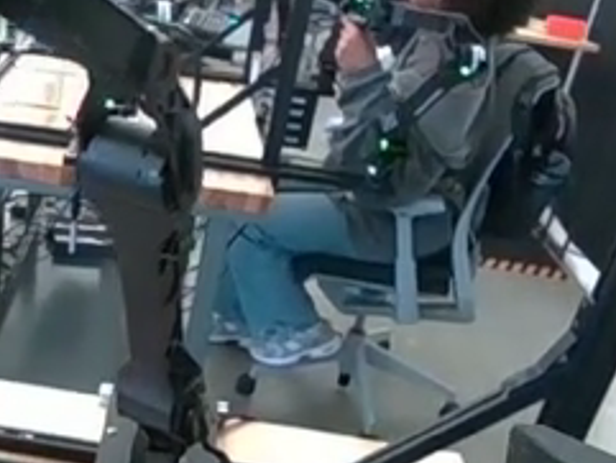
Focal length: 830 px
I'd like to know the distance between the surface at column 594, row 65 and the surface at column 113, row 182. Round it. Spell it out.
Three hundred eighty-nine centimetres
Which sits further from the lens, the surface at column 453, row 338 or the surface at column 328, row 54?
The surface at column 453, row 338
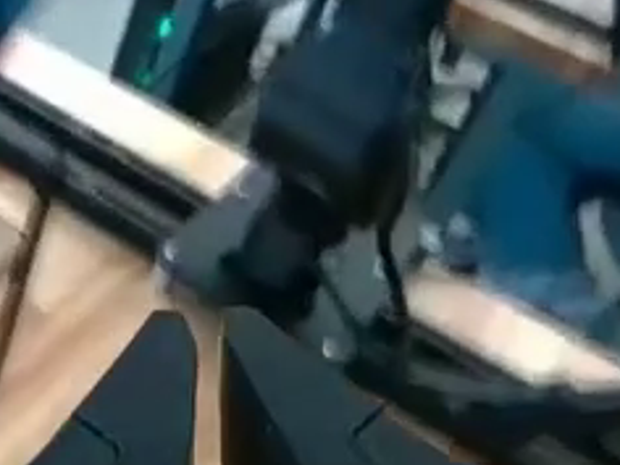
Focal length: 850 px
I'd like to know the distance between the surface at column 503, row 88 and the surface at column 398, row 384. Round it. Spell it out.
One hundred thirty-three centimetres
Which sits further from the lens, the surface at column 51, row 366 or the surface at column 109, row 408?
The surface at column 51, row 366
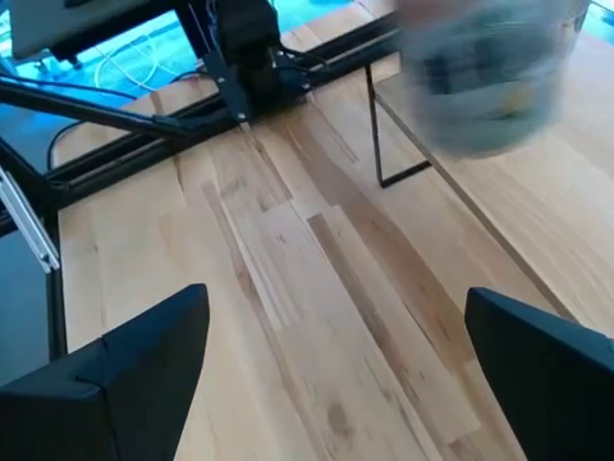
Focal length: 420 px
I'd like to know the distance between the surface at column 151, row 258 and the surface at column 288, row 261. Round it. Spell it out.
Eighteen centimetres
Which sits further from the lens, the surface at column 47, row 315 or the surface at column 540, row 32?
The surface at column 47, row 315
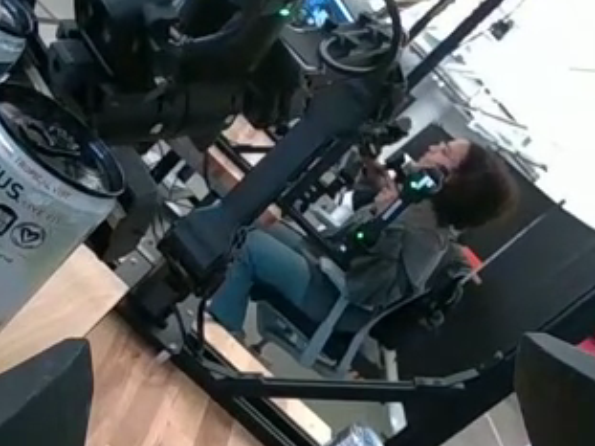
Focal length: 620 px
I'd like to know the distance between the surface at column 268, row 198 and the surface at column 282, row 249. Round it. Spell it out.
One hundred fifty-five centimetres
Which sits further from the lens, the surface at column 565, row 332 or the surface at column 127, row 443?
The surface at column 565, row 332
